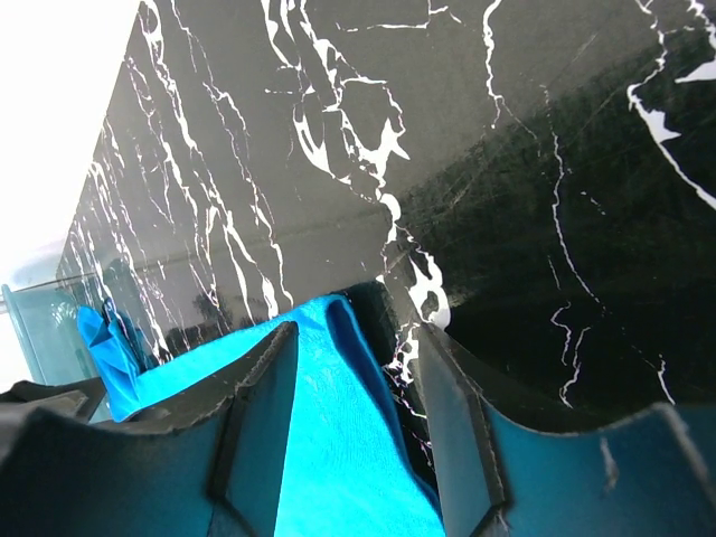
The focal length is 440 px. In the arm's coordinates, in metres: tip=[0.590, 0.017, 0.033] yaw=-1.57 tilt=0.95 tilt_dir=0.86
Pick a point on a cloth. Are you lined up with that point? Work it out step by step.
Cloth: pixel (351, 483)
Spot straight below the gripper: (394, 315)
Offset right in the image ≈ -0.026 m
Offset up in the image ≈ -0.095 m
Image right, in the arm's axes = (cos(yaw), sin(yaw)) = (cos(-1.57), sin(-1.57)) = (0.001, -1.000)
Image up, in the arm's axes = (-sin(yaw), cos(yaw)) = (1.000, 0.001)
Move = offset right × image right + offset up × image up = -0.026 × (0.001, -1.000) + (-0.095) × (1.000, 0.001) = (-0.095, 0.026) m
Goal = tip + move = (0.590, 0.017) + (-0.095, 0.026) = (0.495, 0.043) m
Length of the move = √((-0.095)² + 0.026²) = 0.098 m
Lined up (within 0.02 m)? 0.098 ≥ 0.02, so no
